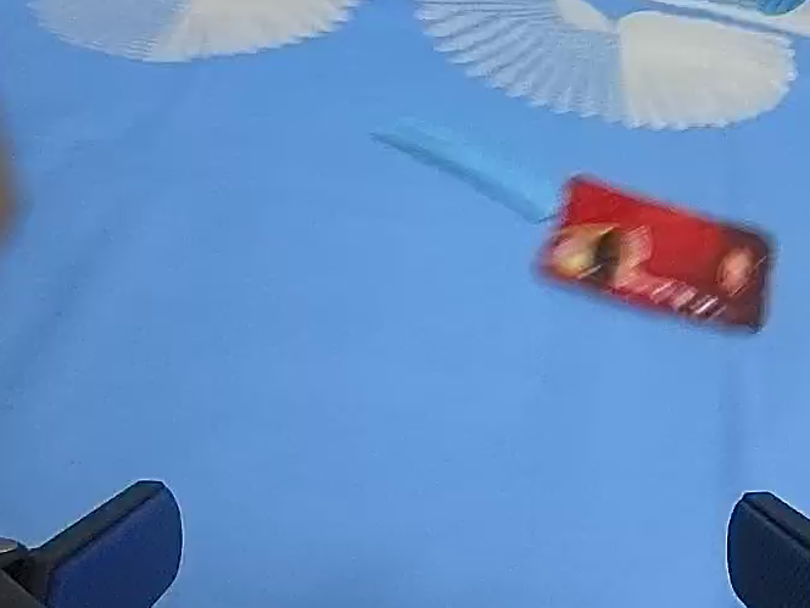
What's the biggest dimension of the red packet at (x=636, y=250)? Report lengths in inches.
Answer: 4.4 inches
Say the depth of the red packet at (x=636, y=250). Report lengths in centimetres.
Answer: 45.1 centimetres
